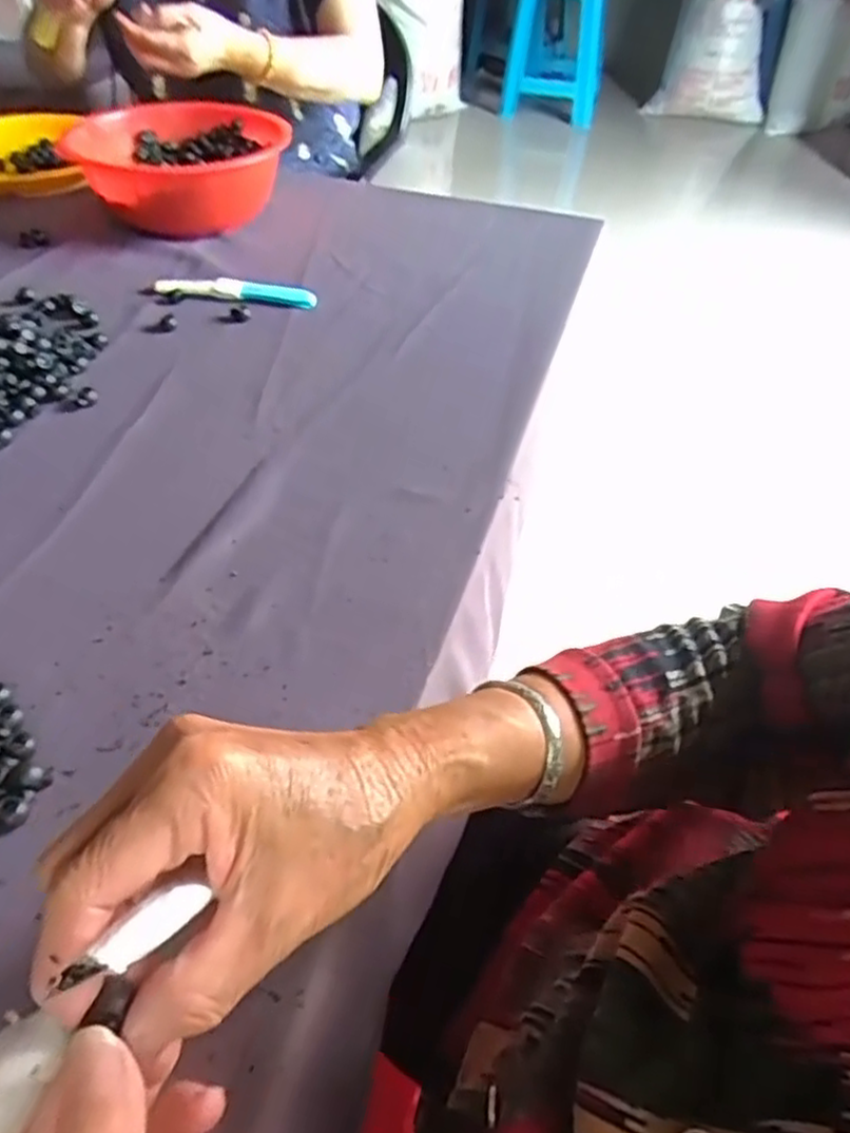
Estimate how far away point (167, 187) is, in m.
0.777
